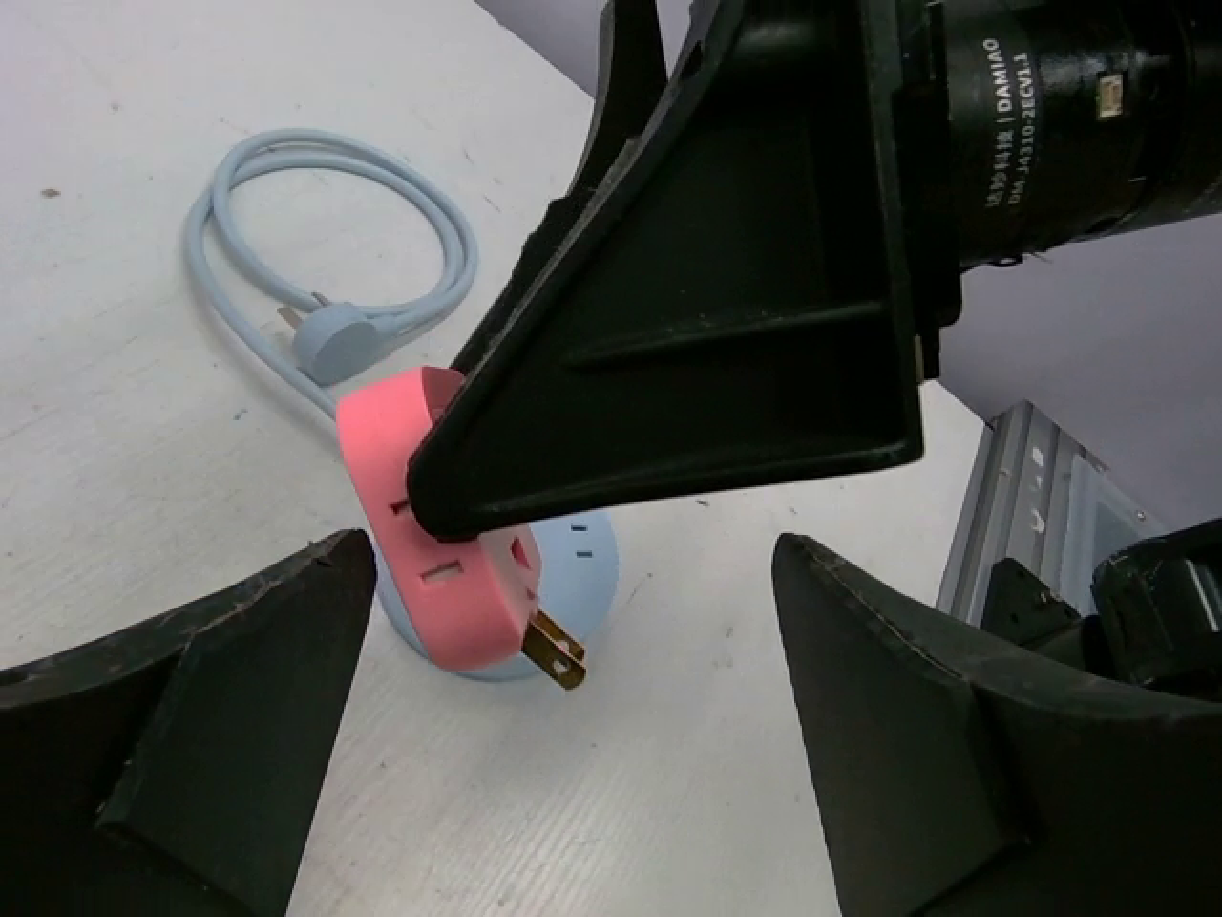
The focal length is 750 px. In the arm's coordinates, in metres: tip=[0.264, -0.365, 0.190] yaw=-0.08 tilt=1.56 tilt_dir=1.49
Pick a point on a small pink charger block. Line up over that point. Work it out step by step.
Small pink charger block: at (468, 593)
Spot straight below the gripper: (569, 549)
Gap right in the image: about -0.021 m
Gap up in the image: about -0.018 m
Image right, in the arm's axes = (cos(yaw), sin(yaw)) = (cos(-0.08), sin(-0.08)) = (0.997, -0.080)
Image up, in the arm's axes = (-sin(yaw), cos(yaw)) = (0.080, 0.997)
Move = gap right * image right + gap up * image up = -0.021 * (0.997, -0.080) + (-0.018) * (0.080, 0.997) = (-0.022, -0.016) m
New position = tip + move = (0.264, -0.365) + (-0.022, -0.016) = (0.242, -0.381) m
Distance to move = sqrt((-0.022)^2 + (-0.016)^2) = 0.027 m
Lined up already (within 0.02 m)? 0.027 >= 0.02, so no
